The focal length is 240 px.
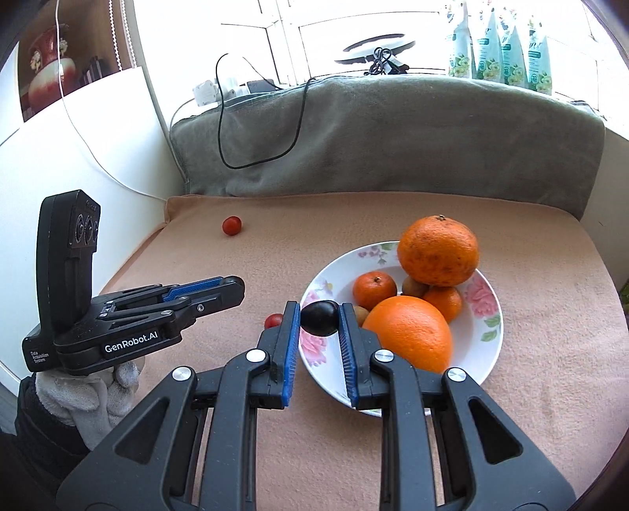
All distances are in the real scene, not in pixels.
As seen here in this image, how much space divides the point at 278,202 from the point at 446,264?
0.324 metres

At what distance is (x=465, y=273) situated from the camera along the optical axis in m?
0.164

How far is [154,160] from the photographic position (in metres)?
0.430

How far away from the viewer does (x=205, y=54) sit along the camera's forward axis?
0.463 meters

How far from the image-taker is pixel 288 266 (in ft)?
0.992

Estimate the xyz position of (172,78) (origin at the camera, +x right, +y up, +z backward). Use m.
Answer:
(-0.346, 0.411, -0.398)

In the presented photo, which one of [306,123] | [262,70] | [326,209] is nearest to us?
[306,123]

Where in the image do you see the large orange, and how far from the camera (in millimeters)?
(409, 334), 132 millimeters

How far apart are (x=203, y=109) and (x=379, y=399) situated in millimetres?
566

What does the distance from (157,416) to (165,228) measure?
1.697 ft

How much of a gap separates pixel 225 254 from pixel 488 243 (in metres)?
0.369

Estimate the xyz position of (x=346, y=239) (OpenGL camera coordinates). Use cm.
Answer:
(4.0, 1.1, -31.7)

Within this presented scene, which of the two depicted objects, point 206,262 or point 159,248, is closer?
point 206,262

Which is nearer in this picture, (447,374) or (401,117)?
(447,374)

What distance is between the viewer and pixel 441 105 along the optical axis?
241 mm

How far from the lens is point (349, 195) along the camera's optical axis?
37.5 centimetres

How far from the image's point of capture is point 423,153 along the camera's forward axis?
293 millimetres

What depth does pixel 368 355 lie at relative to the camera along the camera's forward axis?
0.081 metres
